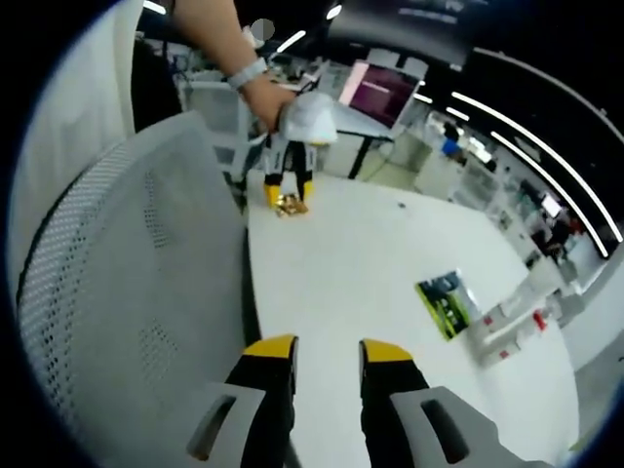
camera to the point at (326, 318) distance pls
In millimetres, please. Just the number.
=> 238
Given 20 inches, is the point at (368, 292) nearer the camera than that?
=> yes
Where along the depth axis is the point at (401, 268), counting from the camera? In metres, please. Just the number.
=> 0.345
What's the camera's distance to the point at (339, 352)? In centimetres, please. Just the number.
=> 21.1
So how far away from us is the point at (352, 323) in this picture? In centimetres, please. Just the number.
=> 24.3
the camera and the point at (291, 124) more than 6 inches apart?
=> yes
